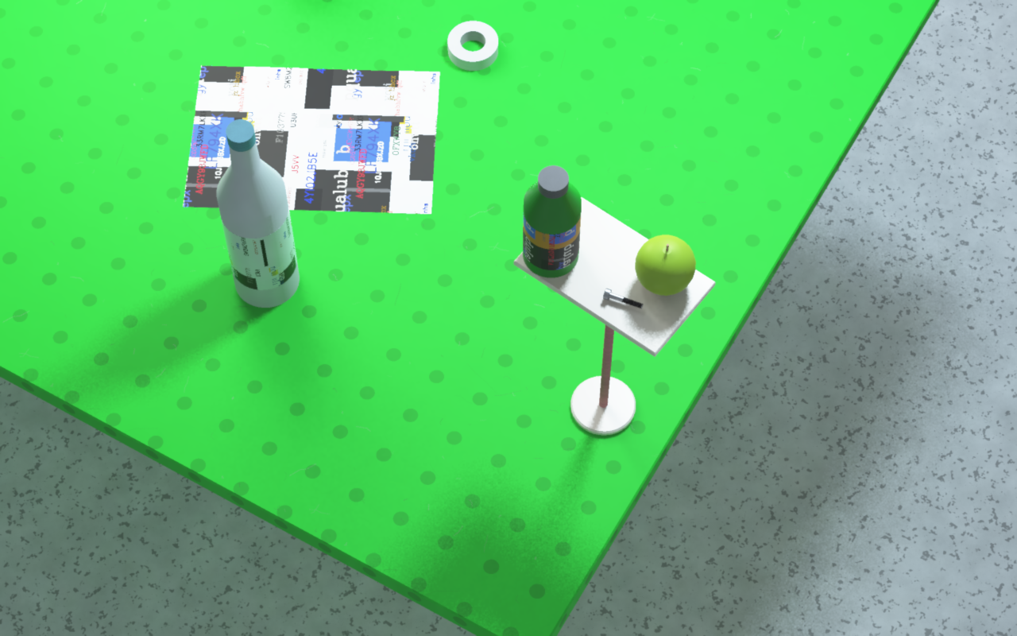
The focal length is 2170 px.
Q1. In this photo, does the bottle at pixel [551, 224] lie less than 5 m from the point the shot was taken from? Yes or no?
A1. Yes

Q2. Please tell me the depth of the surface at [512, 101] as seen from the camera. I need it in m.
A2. About 2.67 m

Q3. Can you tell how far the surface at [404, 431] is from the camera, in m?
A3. About 2.44 m

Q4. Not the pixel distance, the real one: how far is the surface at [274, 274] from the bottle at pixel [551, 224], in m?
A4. About 0.47 m

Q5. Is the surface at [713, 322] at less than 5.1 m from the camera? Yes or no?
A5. Yes

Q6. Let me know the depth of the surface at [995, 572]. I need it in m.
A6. About 3.30 m

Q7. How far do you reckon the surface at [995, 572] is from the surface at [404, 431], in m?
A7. About 1.24 m

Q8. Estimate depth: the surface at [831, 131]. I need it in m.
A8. About 2.65 m

